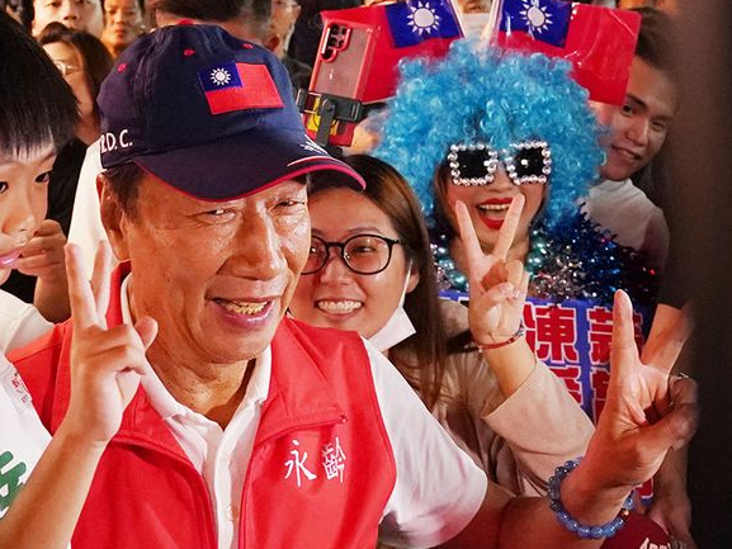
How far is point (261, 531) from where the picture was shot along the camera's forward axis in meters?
1.69

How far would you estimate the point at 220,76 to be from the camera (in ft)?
5.53

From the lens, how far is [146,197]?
1.68m

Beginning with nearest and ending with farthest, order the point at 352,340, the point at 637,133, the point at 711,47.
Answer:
1. the point at 711,47
2. the point at 352,340
3. the point at 637,133

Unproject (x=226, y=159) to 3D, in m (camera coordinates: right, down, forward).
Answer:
(-0.18, -0.15, 1.64)

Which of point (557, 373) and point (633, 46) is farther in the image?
point (633, 46)

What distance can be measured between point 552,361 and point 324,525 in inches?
40.0

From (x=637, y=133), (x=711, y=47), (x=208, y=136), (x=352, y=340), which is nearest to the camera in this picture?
(x=711, y=47)

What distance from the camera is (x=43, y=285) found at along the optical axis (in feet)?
8.79

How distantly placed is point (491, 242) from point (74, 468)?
162cm

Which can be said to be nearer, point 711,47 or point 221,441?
point 711,47

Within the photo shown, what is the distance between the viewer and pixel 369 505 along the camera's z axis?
71.5 inches

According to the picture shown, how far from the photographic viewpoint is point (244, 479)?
5.57ft

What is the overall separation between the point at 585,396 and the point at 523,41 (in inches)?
38.4

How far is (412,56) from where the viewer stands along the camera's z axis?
336cm

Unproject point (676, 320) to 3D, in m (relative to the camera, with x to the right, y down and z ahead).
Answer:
(0.32, 0.05, 1.41)

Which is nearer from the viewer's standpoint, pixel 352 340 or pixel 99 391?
pixel 99 391

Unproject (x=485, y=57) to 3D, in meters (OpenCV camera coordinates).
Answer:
(0.28, -0.51, 3.06)

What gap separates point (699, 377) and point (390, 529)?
1069 millimetres

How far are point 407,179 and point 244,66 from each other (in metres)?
1.20

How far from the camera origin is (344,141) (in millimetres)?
3444

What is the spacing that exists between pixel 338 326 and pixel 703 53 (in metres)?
1.52

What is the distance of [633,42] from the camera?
10.6ft
